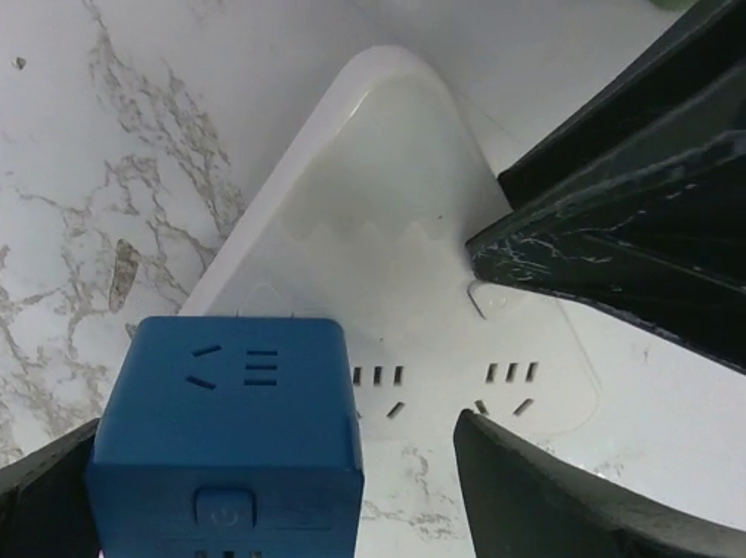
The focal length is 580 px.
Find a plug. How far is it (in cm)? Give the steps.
Pixel: (223, 477)
Edge pixels: (87, 470), (361, 470)
Size in the image = 361 − 87 = 274 px
Physical size ≈ 5.5 cm
Depth = focal length × physical size ÷ size in the image = 580 × 5.5 ÷ 274 = 11.6 cm
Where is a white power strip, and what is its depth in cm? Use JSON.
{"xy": [359, 225], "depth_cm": 15.0}
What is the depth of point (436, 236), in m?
0.152
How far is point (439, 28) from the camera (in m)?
0.171
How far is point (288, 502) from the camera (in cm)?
12.1
